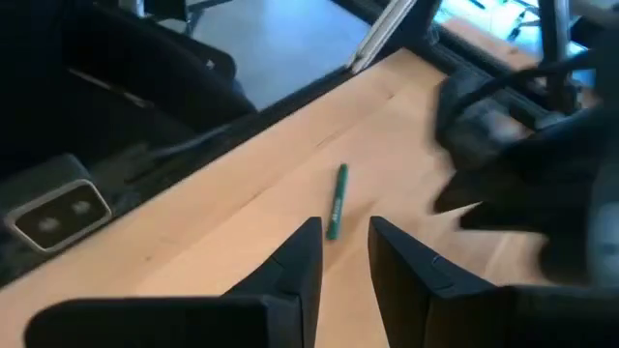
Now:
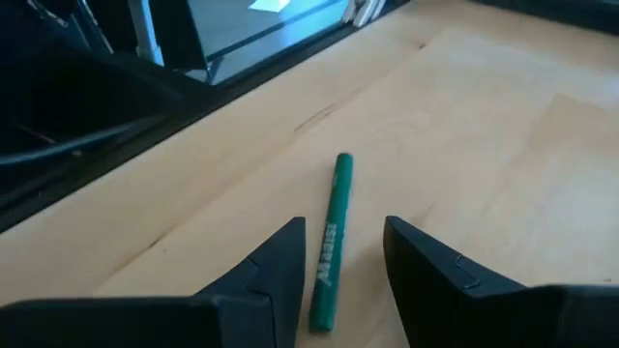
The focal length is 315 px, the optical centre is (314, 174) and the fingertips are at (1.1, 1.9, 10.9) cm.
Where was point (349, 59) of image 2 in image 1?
[347, 100]
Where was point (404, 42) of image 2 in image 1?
[381, 91]
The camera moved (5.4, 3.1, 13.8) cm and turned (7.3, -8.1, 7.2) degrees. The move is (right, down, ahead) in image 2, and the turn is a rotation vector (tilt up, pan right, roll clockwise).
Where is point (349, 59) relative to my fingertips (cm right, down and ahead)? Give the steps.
Same point in image 1: (347, 100)
Lens distortion: small
Without the rotation = (347, 100) rotated by (-7.3, 8.1, -7.2) degrees = (385, 134)
Disparity in y = 134 − 59 = 75 px
Pixels from centre = 134 − 174 = -40 px
Depth = (focal length × move down − pixels from centre × move ahead) / disparity = (315 × 3.1 − (-40) × 13.8) / 75 = (976.5 − (-552)) / 75 = 1528.5 / 75 = 20.4 cm
Right of the camera = (x − centre x) × depth / focal length = (349 − 314) × 20.4 / 315 = 2.3 cm
Down from the camera = (y − centre y) × depth / focal length = (59 − 174) × 20.4 / 315 = -7.4 cm
From the fingertips = (right, down, depth) − fingertips = (2.3, -7.4, 20.4) − (1.1, 1.9, 10.9) = (1.2, -9.3, 9.5) cm
Between the fingers? no
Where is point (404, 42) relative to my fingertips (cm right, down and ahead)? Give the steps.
Same point in image 1: (381, 91)
Lens distortion: small
Without the rotation = (381, 91) rotated by (-7.3, 8.1, -7.2) degrees = (418, 120)
Disparity in y = 120 − 42 = 78 px
Pixels from centre = 120 − 174 = -54 px
Depth = (focal length × move down − pixels from centre × move ahead) / disparity = (315 × 3.1 − (-54) × 13.8) / 78 = (976.5 − (-745.2)) / 78 = 1721.7 / 78 = 22.1 cm
Right of the camera ≈ 6.4 cm
Down from the camera ≈ -9.4 cm
From the fingertips = (right, down, depth) − fingertips = (6.4, -9.4, 22.1) − (1.1, 1.9, 10.9) = (5.3, -11.3, 11.2) cm
Between the fingers? no
